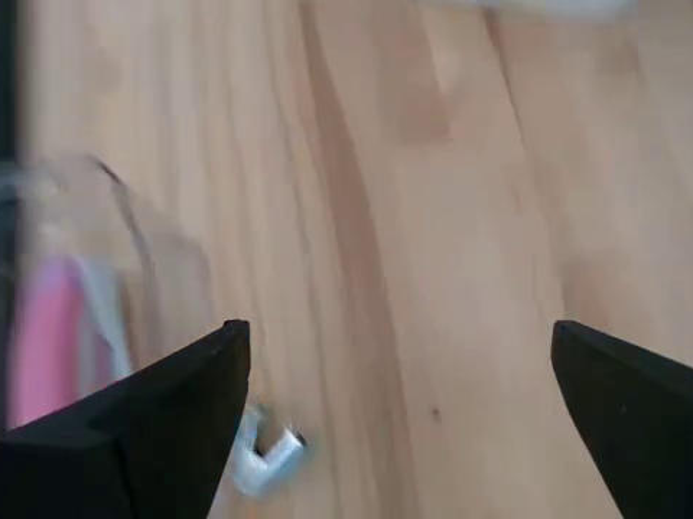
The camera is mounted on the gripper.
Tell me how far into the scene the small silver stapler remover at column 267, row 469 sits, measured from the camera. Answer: About 11.1 inches.
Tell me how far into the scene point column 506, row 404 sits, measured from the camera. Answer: About 11.1 inches.
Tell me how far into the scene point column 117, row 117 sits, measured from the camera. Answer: About 15.3 inches.
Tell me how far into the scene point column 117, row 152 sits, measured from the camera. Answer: About 15.0 inches.
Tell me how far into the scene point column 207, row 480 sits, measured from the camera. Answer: About 3.3 inches.
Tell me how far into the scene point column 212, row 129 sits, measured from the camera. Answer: About 14.5 inches.
